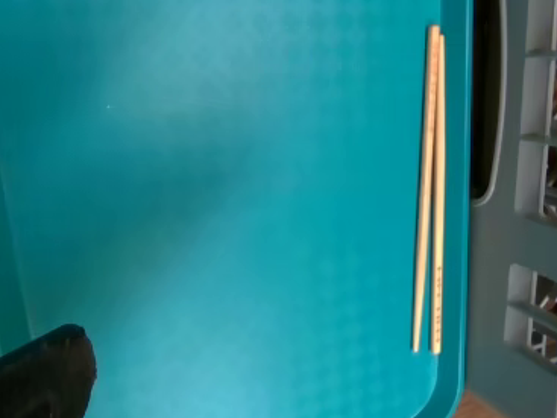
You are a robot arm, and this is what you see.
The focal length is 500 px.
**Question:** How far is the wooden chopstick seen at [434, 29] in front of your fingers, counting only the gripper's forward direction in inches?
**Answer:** 10.8 inches

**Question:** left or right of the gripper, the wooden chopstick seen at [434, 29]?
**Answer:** Right

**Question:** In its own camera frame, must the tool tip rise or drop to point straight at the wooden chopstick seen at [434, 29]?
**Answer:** Up

